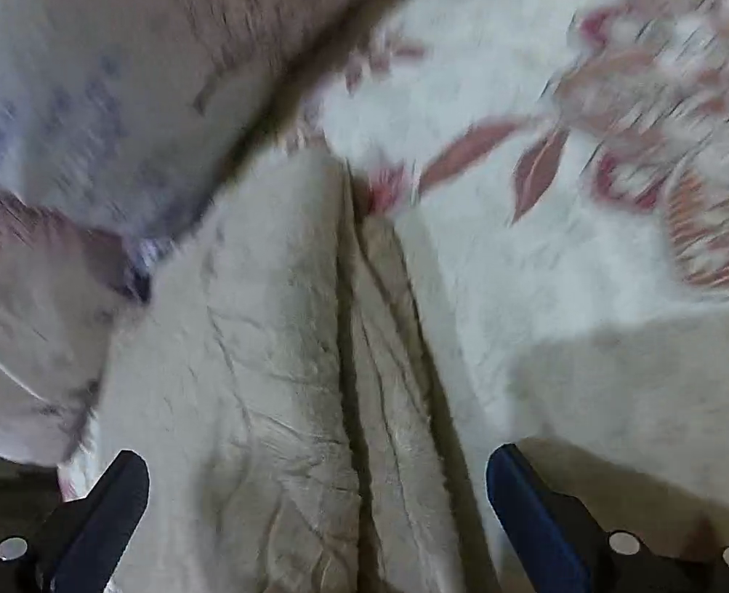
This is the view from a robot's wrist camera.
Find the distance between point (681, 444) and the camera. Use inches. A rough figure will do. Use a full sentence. The camera sees point (681, 444) at a depth of 3 inches.
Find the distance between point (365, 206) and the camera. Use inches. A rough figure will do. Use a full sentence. The camera sees point (365, 206) at a depth of 7 inches.
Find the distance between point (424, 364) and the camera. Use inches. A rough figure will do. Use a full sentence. The camera sees point (424, 364) at a depth of 5 inches.
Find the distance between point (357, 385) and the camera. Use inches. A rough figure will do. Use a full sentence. The camera sees point (357, 385) at a depth of 6 inches.
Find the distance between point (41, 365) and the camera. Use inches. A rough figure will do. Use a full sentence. The camera sees point (41, 365) at a depth of 11 inches.
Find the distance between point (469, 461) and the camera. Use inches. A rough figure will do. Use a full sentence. The camera sees point (469, 461) at a depth of 5 inches.
